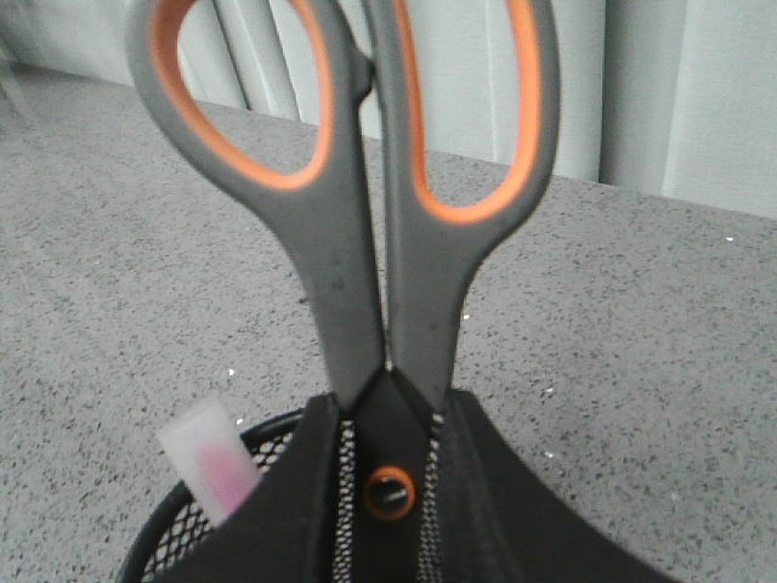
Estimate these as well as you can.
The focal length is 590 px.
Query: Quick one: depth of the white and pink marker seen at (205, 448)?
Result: 127 millimeters
